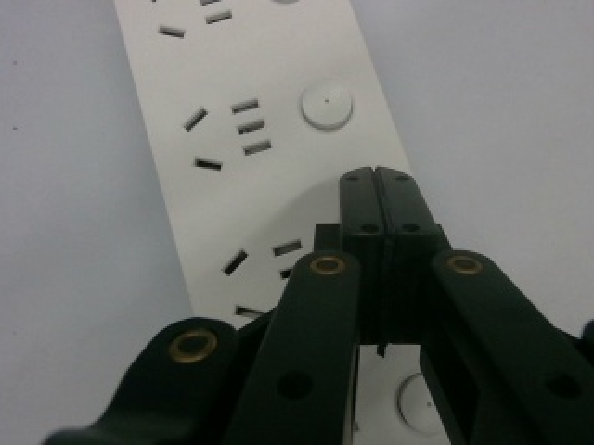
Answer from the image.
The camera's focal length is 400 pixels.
how wide would u say the round button is
In centimeters, please. Return JSON. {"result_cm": 1.4}
From the camera, how far is the strip (centimeters)? Return JSON. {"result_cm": 11.7}
Depth to the round button, please. In centimeters, please. Return JSON. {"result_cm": 11.7}
Quick check: how far is the strip at [231, 119] from the round button at [325, 104] (centimeters)? Return JSON. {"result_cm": 2.8}
